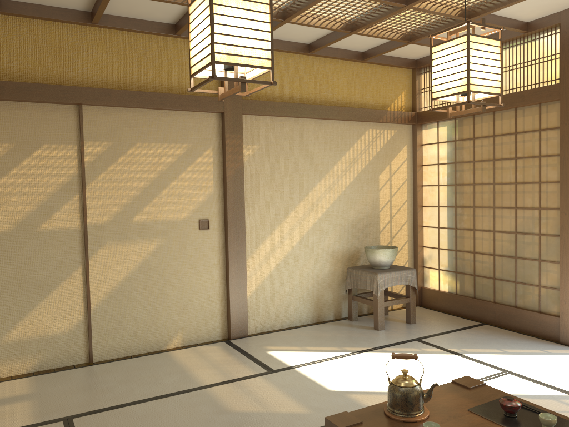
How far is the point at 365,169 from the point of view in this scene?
18.7 feet

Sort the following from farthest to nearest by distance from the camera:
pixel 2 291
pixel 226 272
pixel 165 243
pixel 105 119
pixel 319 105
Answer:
pixel 319 105
pixel 226 272
pixel 165 243
pixel 105 119
pixel 2 291

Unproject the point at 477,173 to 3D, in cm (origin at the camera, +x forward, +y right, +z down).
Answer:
(535, 209, -43)

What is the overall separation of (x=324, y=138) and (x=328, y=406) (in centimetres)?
299

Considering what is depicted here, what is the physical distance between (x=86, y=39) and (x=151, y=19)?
0.59 meters

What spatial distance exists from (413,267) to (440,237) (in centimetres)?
53

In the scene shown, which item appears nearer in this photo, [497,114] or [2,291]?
[2,291]

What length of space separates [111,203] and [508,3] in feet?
12.1

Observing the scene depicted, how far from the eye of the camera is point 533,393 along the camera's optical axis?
343 cm

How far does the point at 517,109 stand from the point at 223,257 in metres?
3.27

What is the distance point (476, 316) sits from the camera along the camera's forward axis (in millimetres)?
5377

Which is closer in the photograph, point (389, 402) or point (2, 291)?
point (389, 402)

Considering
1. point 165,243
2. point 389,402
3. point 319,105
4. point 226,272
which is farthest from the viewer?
point 319,105

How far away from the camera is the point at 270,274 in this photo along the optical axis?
5138 mm

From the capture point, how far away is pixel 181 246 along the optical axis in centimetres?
467

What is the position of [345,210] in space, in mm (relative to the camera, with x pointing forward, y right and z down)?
(5583, 689, -28)

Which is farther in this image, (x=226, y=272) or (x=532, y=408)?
(x=226, y=272)

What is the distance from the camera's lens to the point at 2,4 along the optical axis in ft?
12.6

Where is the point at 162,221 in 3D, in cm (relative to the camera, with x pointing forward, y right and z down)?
(457, -113, 7)

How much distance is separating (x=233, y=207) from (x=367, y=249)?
4.95 ft

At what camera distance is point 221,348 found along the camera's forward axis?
457 centimetres

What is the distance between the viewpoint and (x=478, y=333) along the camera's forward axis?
15.9 feet

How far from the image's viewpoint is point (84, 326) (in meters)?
4.29
